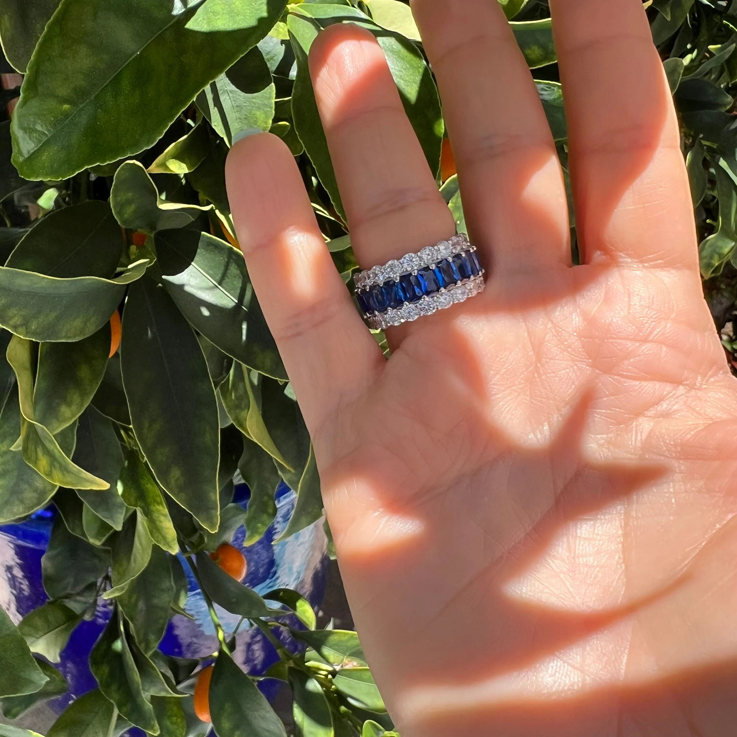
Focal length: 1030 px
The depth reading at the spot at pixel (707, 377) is 10.7 inches.
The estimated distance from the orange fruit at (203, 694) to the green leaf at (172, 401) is 6.2 inches.
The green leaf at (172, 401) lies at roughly 9.9 inches from the camera.
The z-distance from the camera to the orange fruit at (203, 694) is 14.4 inches.
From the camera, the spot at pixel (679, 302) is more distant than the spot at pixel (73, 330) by 1.9 inches.
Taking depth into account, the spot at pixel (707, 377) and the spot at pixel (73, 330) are 6.4 inches apart.
